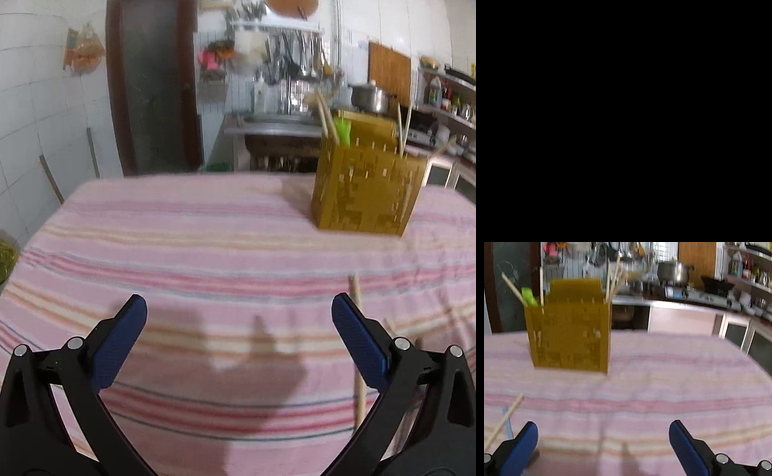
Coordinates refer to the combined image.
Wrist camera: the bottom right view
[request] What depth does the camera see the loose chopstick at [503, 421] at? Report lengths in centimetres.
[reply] 19.4
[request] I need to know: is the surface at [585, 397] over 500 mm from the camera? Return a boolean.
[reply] false
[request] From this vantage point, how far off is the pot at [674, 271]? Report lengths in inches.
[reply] 44.7
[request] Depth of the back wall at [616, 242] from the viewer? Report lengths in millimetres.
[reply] 1249
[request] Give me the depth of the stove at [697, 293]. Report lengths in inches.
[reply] 45.1
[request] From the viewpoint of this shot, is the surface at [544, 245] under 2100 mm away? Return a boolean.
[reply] true
